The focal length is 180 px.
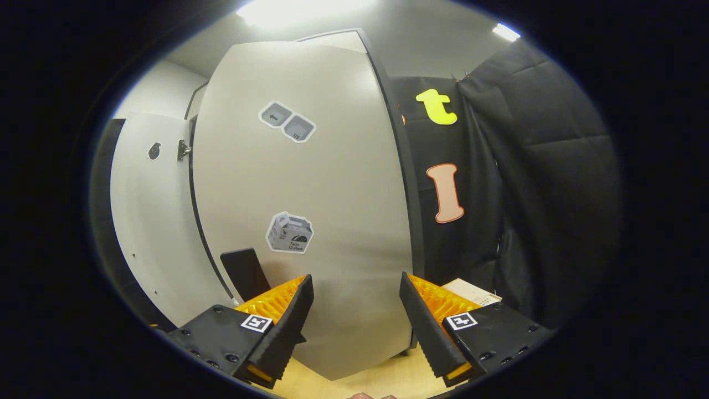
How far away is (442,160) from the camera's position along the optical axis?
737 millimetres

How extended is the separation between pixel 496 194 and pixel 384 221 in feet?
2.70

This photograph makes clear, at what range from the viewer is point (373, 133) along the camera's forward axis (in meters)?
0.23

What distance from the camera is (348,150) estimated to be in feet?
0.76

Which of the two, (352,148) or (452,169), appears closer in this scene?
(352,148)

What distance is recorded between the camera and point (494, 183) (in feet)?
2.28

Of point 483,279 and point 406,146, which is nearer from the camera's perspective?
point 406,146

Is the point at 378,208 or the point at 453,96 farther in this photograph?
the point at 453,96

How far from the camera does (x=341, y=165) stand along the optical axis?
0.760 feet

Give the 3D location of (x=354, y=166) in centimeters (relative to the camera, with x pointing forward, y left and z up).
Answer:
(23.6, 0.0, 5.8)

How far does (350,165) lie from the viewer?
0.23m

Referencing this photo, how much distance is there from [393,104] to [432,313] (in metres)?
0.29

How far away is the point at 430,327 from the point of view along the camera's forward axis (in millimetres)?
65

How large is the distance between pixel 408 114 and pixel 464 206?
58.8 cm

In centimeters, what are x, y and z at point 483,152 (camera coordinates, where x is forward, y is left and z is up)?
(71.0, -68.1, 30.6)

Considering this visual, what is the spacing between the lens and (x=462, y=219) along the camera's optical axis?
0.76 metres

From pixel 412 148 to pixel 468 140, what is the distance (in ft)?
1.15
